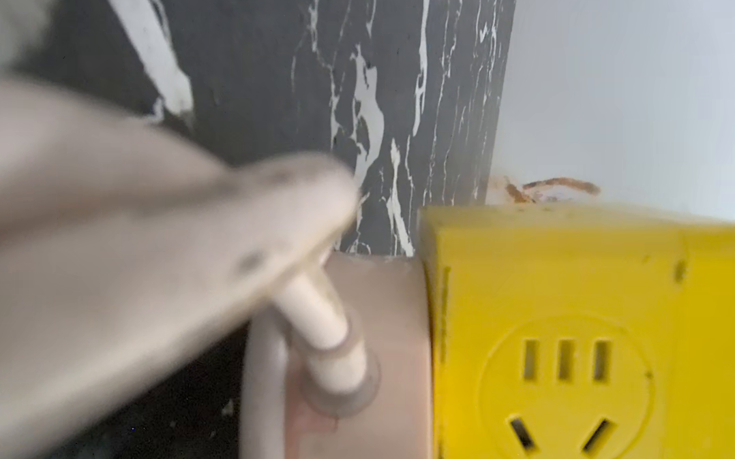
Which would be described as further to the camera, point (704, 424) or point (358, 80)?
point (358, 80)

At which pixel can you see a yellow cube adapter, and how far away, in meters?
[593, 377], 0.086 meters

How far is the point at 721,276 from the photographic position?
0.085m

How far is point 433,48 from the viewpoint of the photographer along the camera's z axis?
0.635ft

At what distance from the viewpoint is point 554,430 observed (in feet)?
0.282

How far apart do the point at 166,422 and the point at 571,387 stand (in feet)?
0.259

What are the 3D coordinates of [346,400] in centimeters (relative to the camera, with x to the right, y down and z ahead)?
(-0.4, 2.7, 7.4)

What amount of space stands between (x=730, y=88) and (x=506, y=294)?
0.433 metres

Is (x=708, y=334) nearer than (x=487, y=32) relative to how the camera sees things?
Yes

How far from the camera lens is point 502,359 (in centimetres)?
8.5

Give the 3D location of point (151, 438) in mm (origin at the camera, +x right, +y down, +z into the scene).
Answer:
(-42, 38, 83)

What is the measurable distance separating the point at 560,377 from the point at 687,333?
2.4 centimetres

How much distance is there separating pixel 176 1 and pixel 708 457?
0.121 m

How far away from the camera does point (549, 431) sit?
0.282ft

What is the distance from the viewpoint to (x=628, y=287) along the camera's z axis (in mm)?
85

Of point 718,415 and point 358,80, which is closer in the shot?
point 718,415

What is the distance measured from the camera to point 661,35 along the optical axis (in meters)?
0.401

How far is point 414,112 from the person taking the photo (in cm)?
18.6
